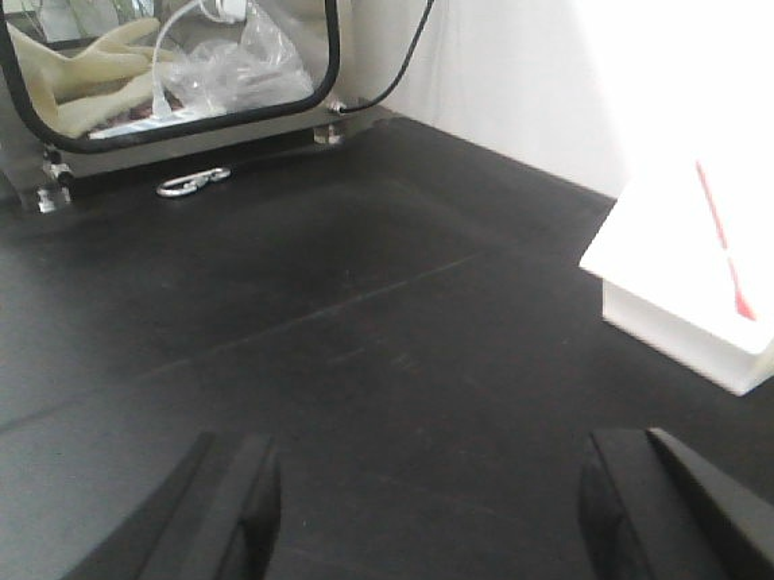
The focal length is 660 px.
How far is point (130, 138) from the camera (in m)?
0.792
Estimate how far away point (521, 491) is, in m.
0.407
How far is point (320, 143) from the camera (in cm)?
98.9
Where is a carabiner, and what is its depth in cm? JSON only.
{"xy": [189, 181], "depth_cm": 85.1}
